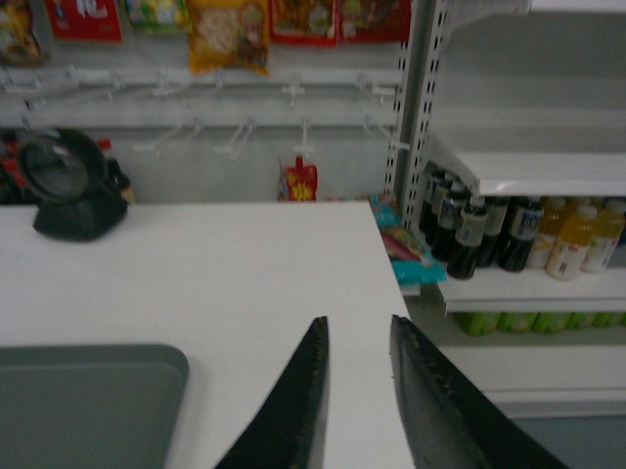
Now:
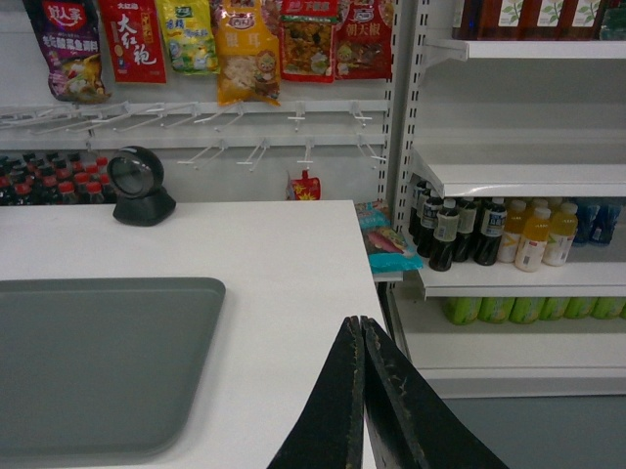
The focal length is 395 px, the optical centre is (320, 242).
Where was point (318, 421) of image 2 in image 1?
on the gripper
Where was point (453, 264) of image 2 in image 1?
[476, 270]
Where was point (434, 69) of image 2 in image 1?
[460, 33]
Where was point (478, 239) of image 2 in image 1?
[507, 242]
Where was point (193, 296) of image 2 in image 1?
[138, 376]
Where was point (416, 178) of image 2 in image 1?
[431, 166]
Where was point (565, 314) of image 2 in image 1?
[594, 322]
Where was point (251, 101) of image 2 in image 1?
[233, 68]
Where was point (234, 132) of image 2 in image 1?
[211, 108]
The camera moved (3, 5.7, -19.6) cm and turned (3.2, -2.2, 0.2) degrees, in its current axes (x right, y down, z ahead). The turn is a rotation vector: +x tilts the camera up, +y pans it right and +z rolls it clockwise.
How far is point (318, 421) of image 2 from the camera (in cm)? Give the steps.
Same point in image 1: it moves with the camera, so can't triangulate
Depth by eye ≈ 6.7 cm
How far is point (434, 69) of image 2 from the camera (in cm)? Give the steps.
Same point in image 1: (460, 33)
Lens distortion: small
With the camera's turn undone = (460, 33) rotated by (-3.2, 2.2, -0.2) degrees = (472, 57)
Shift in x = 472 - 434 = 38 px
Pixels from centre = 472 - 320 = 152 px
Depth = (focal length * move right - pixels from centre * move ahead) / shift = (395 * 3 - 152 * (-19.6)) / 38 = (1185 - (-2979.2)) / 38 = 4164.2 / 38 = 109.6 cm
